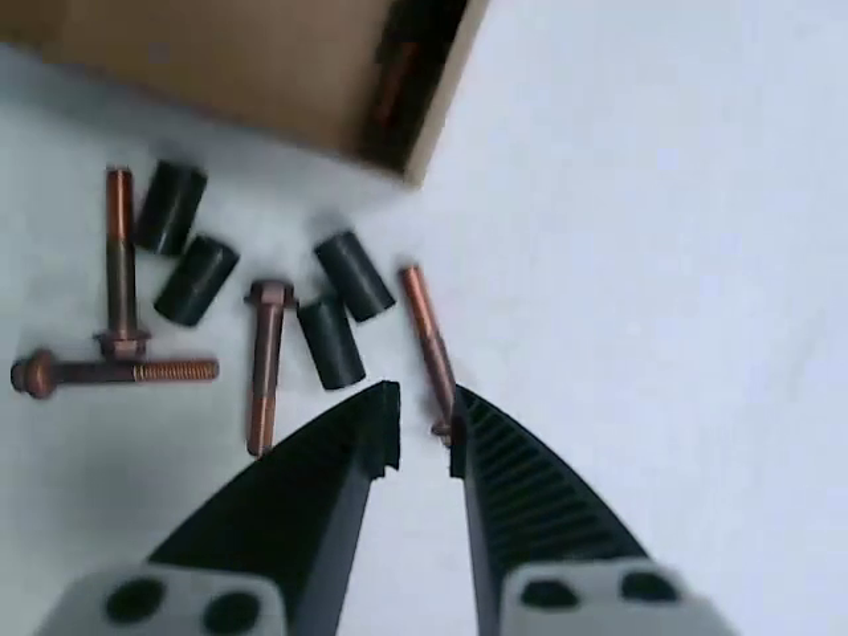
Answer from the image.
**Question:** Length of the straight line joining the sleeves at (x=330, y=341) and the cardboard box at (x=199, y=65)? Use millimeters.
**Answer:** Around 110mm, point to point.

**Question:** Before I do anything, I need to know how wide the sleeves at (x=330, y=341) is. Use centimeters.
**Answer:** I'd estimate 1.7cm.

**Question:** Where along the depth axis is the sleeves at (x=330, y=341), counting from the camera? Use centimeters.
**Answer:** The camera is 22.0cm from the sleeves at (x=330, y=341).

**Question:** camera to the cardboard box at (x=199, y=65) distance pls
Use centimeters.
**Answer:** It's 21.7cm away.

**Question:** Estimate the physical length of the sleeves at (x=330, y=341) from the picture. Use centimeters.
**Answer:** It's 3.5cm long.

